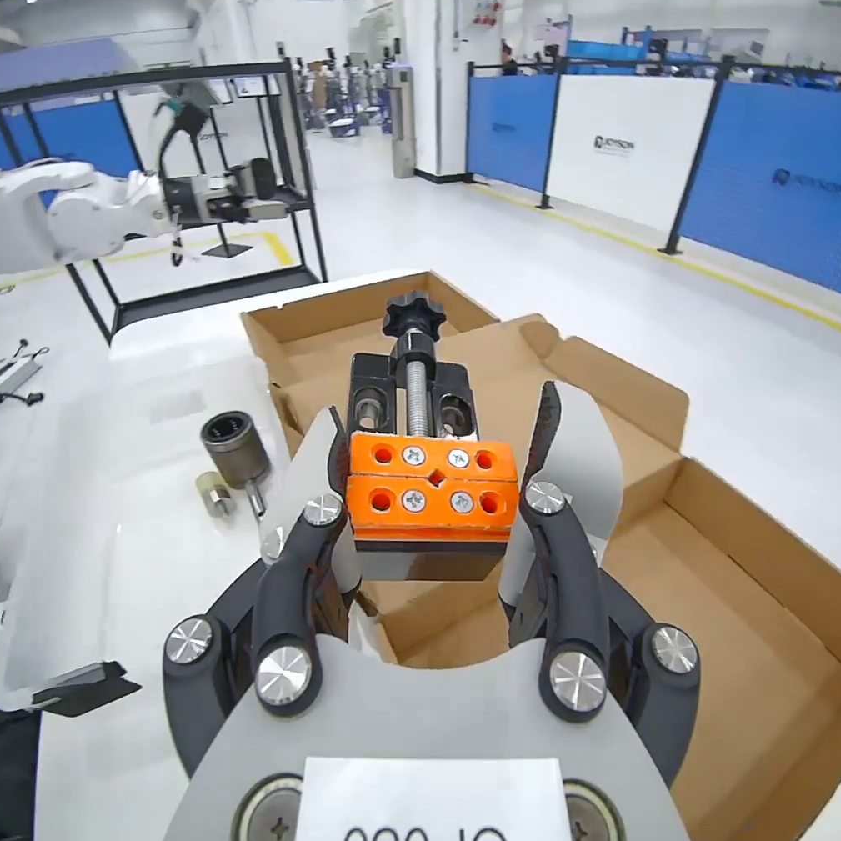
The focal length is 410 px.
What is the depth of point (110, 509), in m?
0.406
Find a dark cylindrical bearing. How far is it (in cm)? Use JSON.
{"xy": [231, 439], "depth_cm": 38.5}
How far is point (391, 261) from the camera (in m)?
2.788
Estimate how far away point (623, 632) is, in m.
0.073
